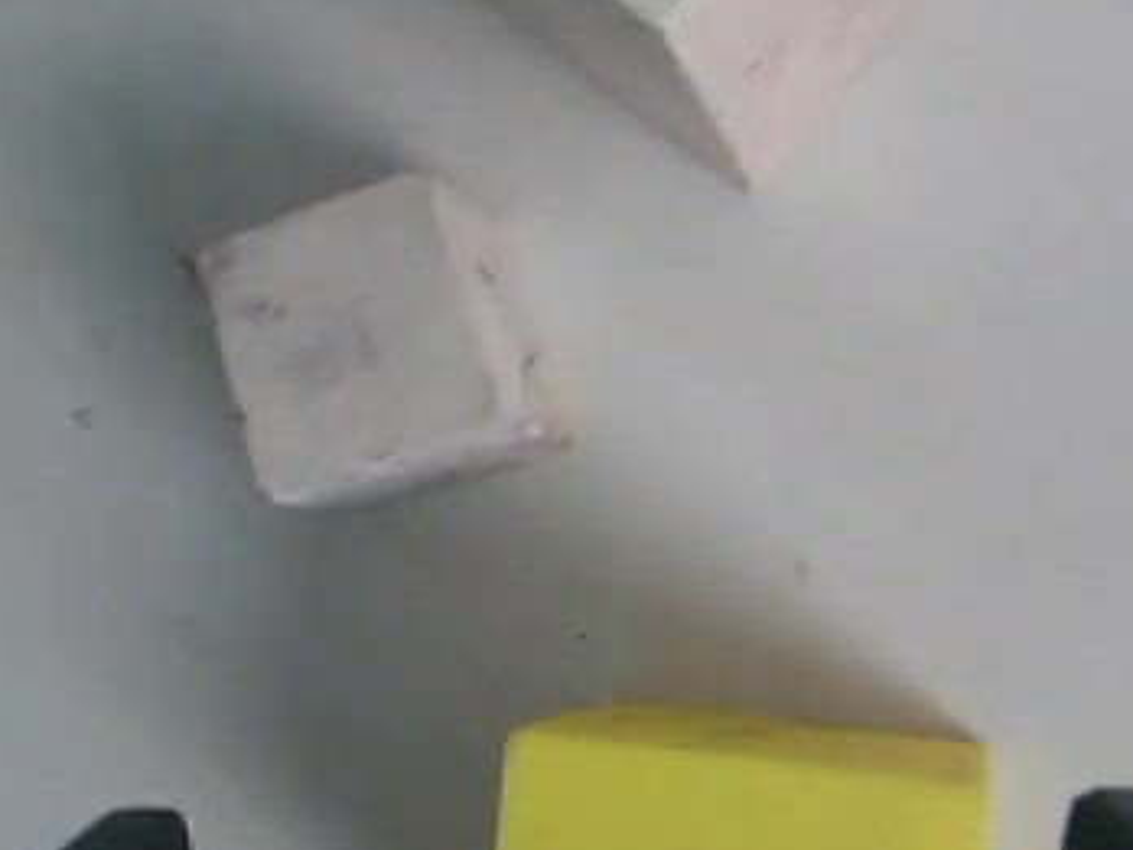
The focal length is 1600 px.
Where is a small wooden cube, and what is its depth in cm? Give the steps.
Position in the image: (376, 346)
Edge pixels: (234, 384), (516, 303)
Span in the image = sqrt((516 - 234)^2 + (384 - 303)^2) = 293 px
True span ≈ 4.5 cm
Distance from the camera = focal length * true span / span in the image = 1600 * 4.5 / 293 = 24.6 cm
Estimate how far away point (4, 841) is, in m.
0.288
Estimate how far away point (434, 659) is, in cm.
27.0
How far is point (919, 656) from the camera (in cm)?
25.1
